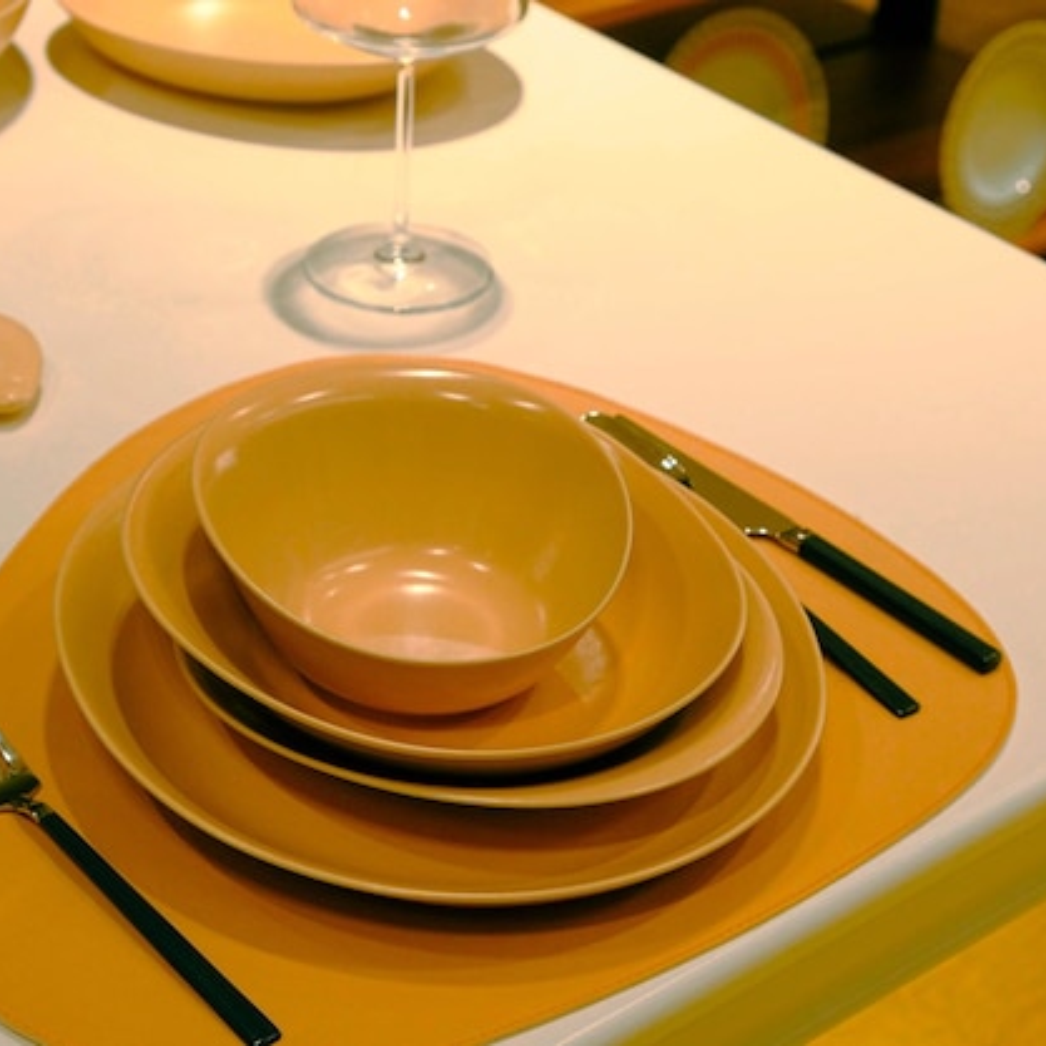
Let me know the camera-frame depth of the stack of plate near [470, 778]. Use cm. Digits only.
96.4

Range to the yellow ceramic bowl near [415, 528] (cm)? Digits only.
108.1

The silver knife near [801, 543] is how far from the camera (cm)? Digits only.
112.1

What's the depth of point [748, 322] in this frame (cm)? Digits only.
130.2

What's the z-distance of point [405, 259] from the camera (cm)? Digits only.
132.9

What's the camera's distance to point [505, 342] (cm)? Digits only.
127.4

